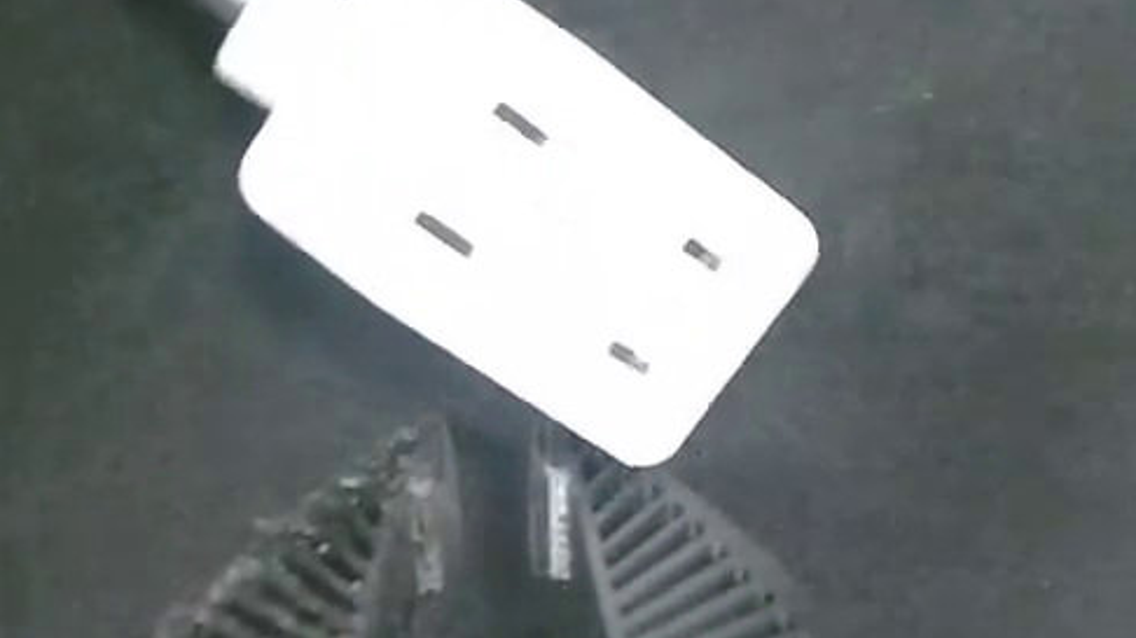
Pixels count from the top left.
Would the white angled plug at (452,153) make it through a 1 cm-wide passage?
no
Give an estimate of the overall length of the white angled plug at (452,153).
approximately 5.9 cm
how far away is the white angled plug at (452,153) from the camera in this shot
approximately 9.9 cm
